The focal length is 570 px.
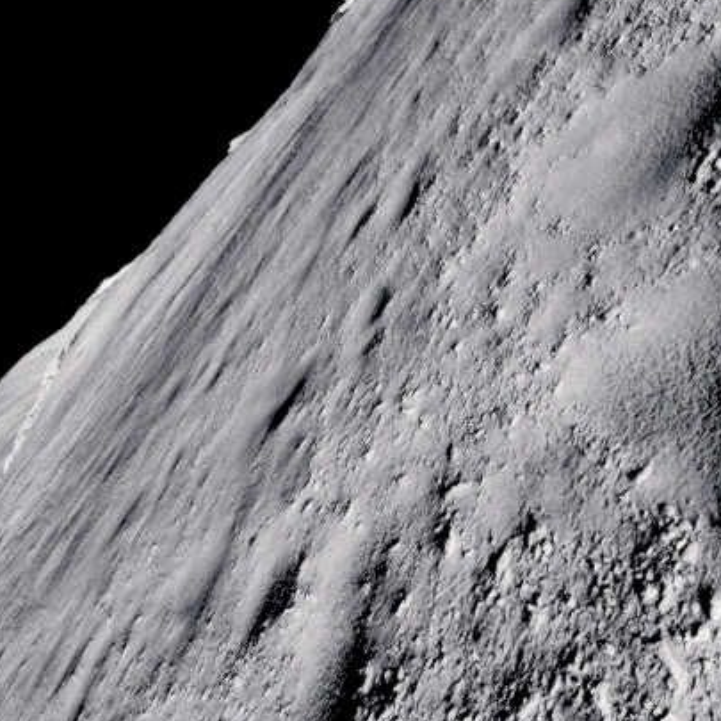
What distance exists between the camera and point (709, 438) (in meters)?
2.12

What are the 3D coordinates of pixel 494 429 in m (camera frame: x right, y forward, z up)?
(0.67, 3.01, -0.33)

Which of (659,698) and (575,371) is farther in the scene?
(575,371)

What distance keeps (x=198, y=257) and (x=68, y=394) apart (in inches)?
660

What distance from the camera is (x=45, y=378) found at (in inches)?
1757

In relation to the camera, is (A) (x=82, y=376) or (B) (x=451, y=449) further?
(A) (x=82, y=376)

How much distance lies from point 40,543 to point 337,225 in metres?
10.6

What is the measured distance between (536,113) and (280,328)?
12.7 feet

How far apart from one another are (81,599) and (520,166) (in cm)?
753

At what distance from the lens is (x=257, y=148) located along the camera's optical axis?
32.8 meters

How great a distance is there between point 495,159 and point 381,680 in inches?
143

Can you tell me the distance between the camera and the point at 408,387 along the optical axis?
3.85 metres

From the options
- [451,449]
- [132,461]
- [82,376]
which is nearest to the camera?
[451,449]

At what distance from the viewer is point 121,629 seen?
19.4ft

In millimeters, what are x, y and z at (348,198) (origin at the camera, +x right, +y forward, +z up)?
(-185, 7603, 2257)

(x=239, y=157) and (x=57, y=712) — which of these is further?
(x=239, y=157)

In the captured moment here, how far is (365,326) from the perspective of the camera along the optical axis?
16.0 feet

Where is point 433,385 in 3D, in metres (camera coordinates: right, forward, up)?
(0.44, 3.63, -0.13)

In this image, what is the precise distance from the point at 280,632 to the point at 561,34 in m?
5.06

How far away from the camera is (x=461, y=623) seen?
2.60 metres

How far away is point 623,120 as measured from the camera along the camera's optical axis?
11.1 feet

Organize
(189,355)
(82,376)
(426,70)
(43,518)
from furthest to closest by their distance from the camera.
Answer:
(82,376) → (43,518) → (189,355) → (426,70)

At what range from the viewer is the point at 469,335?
359 cm
